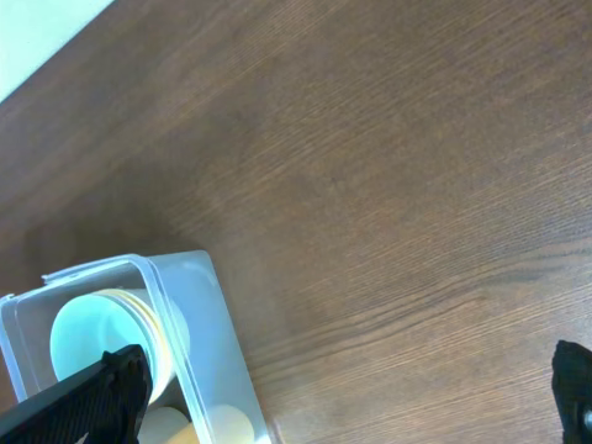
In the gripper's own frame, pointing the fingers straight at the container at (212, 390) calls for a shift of 11.0 cm to the left and 19.9 cm down.
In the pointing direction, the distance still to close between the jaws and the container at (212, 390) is 17.4 cm.
